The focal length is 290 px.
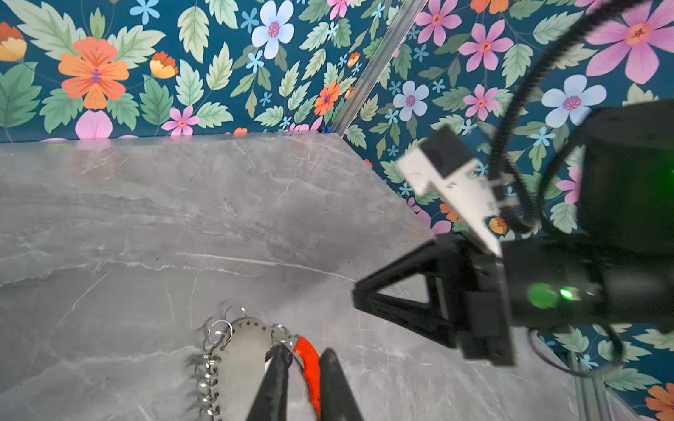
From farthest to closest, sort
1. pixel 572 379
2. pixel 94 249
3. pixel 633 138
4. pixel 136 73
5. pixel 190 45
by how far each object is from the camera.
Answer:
pixel 572 379
pixel 190 45
pixel 136 73
pixel 94 249
pixel 633 138

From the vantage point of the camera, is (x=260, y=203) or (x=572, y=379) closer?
(x=260, y=203)

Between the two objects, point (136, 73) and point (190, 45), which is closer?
point (136, 73)

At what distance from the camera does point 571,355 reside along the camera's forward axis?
0.671m

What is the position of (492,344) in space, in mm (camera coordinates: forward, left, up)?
(183, -91, -75)

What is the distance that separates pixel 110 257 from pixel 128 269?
0.021 metres

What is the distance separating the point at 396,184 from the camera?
80.2 cm

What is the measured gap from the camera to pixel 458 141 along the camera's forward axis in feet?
0.693

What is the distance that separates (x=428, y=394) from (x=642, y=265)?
279 millimetres

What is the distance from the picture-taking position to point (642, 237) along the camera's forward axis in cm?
16.7

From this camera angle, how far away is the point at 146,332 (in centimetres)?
24.2

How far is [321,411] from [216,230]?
31.3 centimetres

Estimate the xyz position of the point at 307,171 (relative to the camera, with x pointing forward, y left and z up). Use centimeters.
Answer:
(57.0, 6.4, 7.3)

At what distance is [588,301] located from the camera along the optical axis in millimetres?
186

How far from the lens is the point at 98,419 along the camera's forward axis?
191 millimetres

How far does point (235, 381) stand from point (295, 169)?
36.9 centimetres

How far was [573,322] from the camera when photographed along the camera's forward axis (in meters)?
0.193

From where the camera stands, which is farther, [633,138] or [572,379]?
[572,379]

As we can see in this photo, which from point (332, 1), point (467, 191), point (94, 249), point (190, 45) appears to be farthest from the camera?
point (332, 1)

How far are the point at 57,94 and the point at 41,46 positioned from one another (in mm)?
52

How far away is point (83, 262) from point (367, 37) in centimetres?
65.9

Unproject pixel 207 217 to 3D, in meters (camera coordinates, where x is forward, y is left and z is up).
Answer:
(0.360, 0.172, -0.008)

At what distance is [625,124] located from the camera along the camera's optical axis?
0.555 feet
